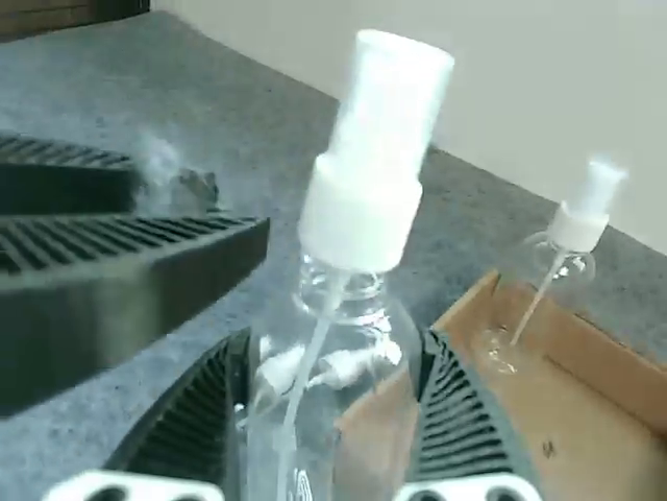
The camera sees the cardboard box seen at (x=584, y=355) at a depth of 28 cm.
Going straight from the cardboard box seen at (x=584, y=355) to the point at (x=143, y=119) covers 42 cm.
The z-distance from the camera to the point at (x=143, y=119) is 45 cm.
The camera sees the point at (x=583, y=422) at a depth of 27 cm.
The estimated depth of the point at (x=562, y=422) from the camera is 27 cm.
Subtracting the depth of the point at (x=162, y=478) from that of the point at (x=215, y=138) gives 37 cm.
The distance separating the point at (x=286, y=406) and the point at (x=562, y=422) is roughly 23 cm.
